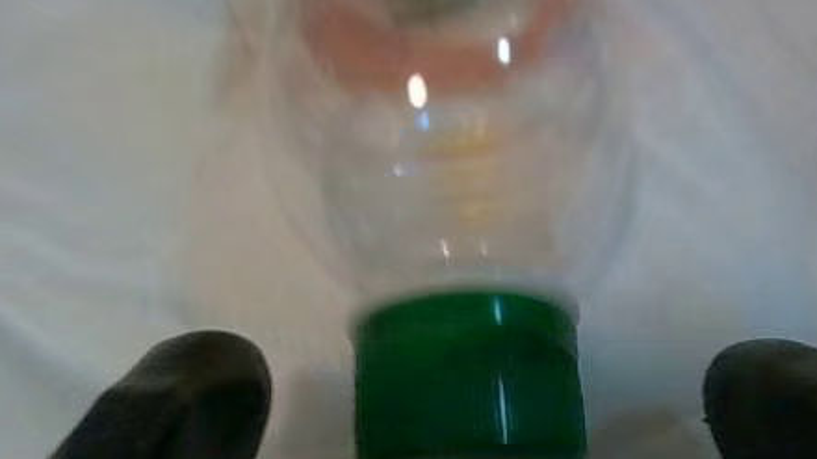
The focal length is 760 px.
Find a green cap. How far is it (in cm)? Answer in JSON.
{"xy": [472, 393], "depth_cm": 9.5}
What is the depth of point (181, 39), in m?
0.171
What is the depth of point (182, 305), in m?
0.145
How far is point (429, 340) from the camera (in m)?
0.098
